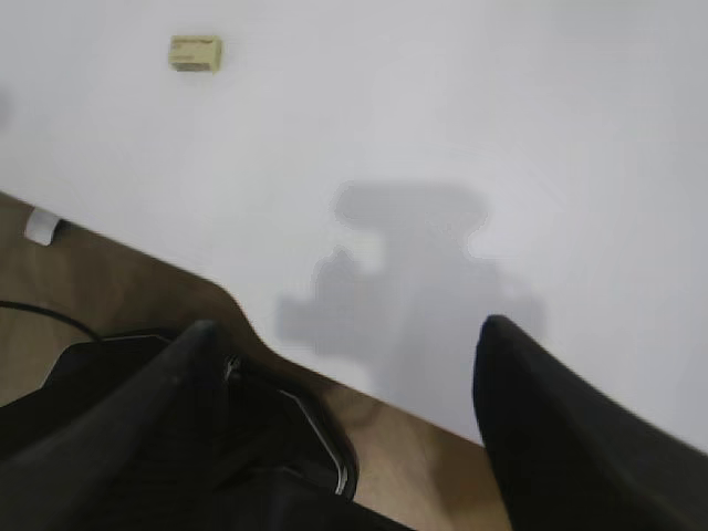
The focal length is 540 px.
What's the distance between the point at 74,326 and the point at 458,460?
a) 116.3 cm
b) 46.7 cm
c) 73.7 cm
c)
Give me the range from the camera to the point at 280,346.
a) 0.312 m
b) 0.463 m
a)
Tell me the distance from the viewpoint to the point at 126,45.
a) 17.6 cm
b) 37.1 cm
b)
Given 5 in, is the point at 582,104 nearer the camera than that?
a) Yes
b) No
b)
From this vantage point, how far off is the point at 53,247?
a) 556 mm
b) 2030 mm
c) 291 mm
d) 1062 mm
d)
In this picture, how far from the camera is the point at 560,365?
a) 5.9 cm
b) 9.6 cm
b)
